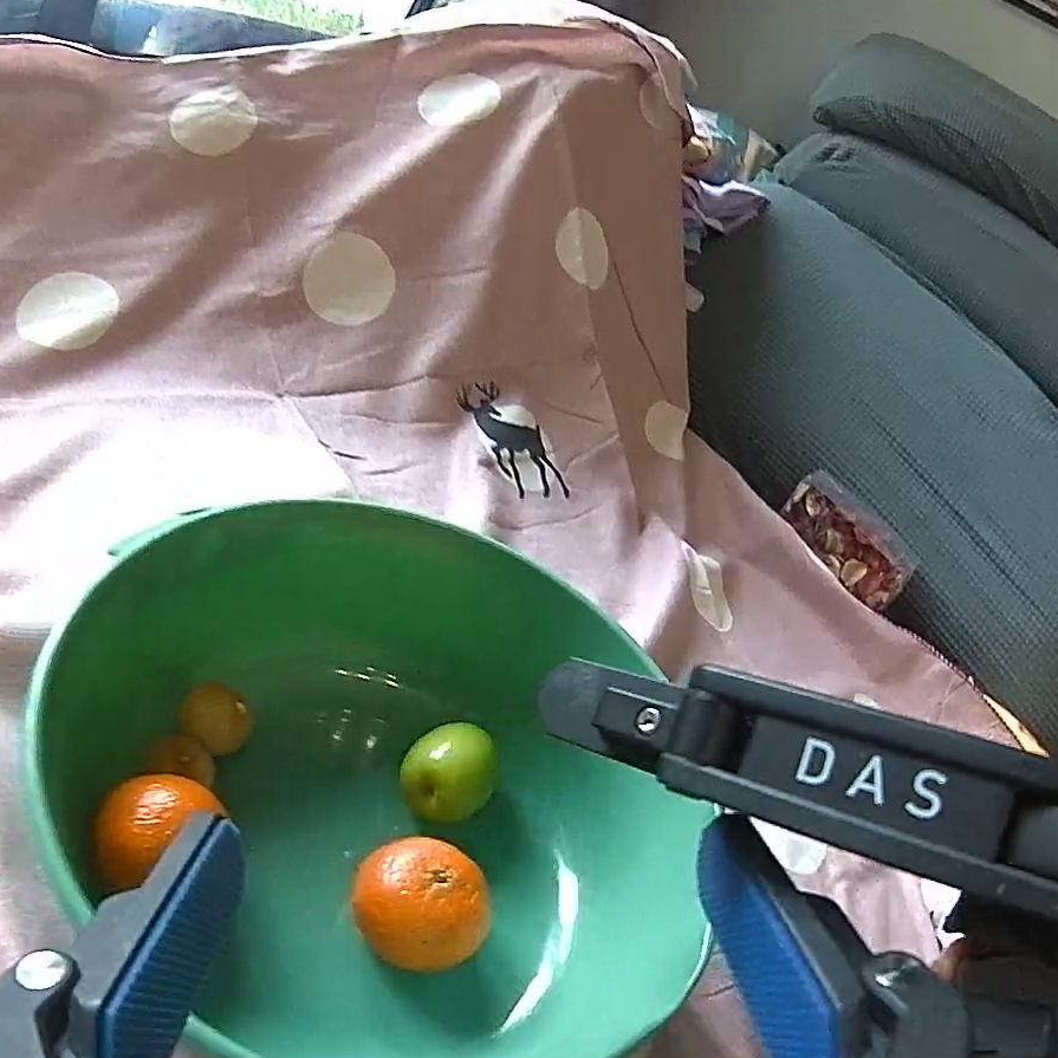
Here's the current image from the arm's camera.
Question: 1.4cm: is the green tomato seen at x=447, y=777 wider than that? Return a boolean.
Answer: True

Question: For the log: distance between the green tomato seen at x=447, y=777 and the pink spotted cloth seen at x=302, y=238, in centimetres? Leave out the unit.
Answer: 40.5

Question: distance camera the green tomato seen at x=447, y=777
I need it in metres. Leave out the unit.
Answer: 0.252

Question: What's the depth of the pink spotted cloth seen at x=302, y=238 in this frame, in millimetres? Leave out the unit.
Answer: 452

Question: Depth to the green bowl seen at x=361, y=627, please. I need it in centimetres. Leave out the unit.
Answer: 28.0

